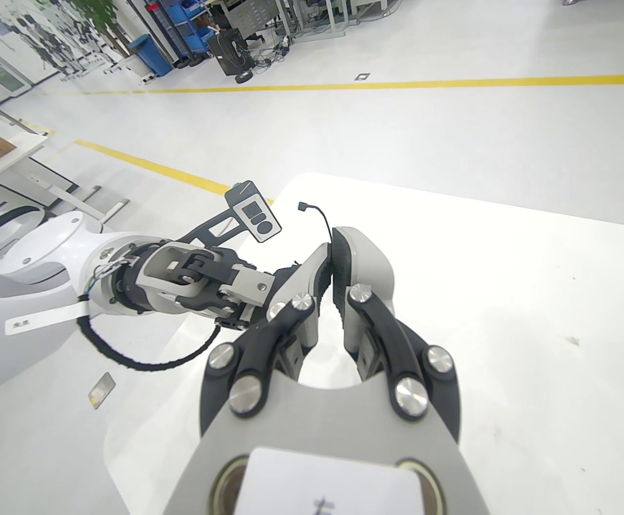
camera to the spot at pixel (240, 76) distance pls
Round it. 2.9 metres
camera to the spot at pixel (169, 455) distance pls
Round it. 0.3 metres
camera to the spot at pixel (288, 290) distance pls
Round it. 0.1 metres
